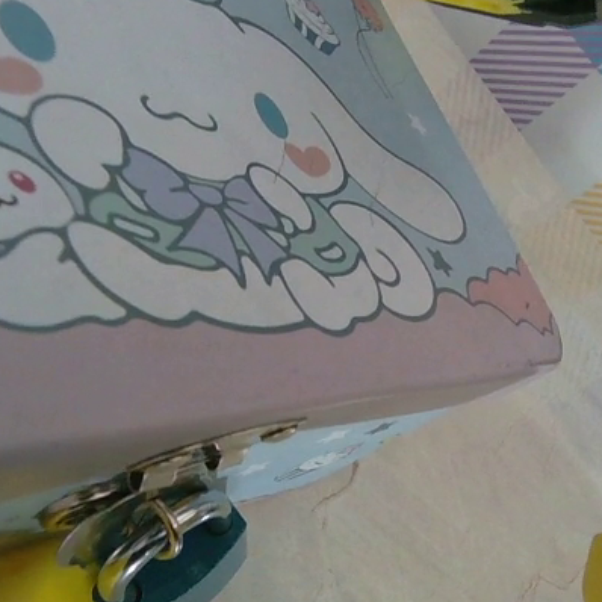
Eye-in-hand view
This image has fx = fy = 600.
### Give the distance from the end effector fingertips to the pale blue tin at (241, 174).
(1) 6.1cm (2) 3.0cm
1

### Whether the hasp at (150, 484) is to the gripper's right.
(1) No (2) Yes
1

